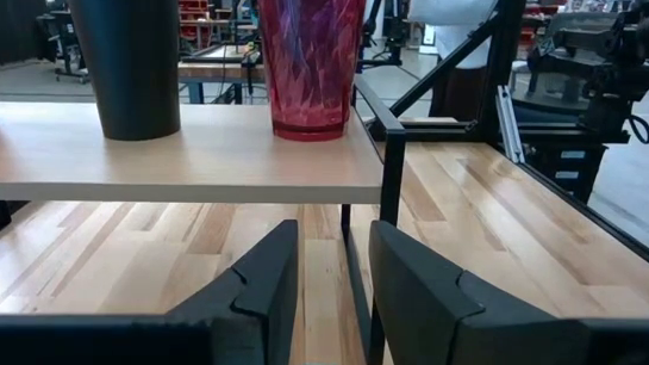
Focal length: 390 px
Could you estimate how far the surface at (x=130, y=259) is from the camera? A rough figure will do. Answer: roughly 39 cm
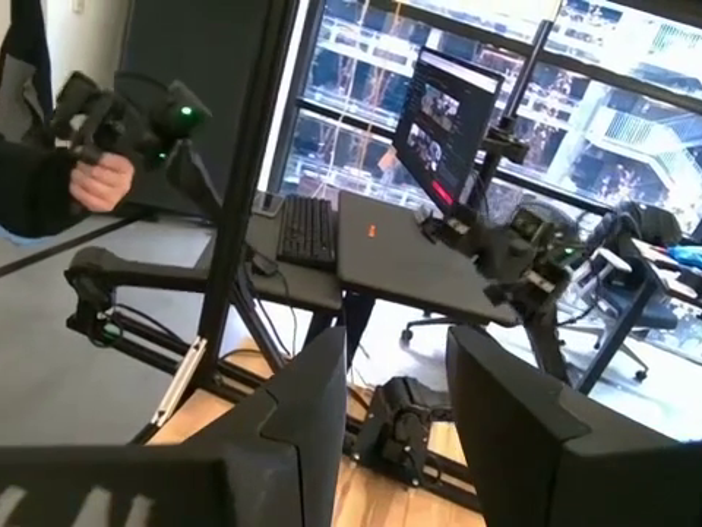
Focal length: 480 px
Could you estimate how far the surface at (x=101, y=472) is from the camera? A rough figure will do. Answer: roughly 3 cm
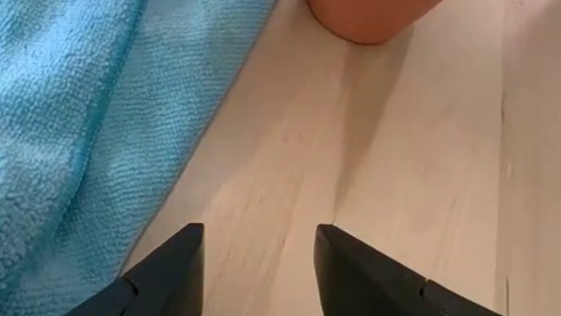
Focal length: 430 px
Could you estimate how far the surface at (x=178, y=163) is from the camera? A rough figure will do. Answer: roughly 15 cm
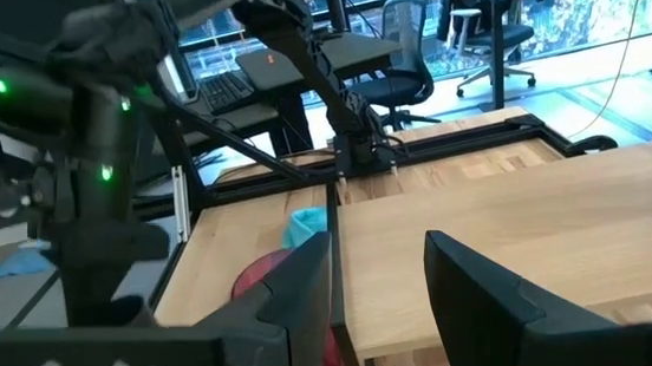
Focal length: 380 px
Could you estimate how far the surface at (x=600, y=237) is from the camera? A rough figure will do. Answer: roughly 31 cm
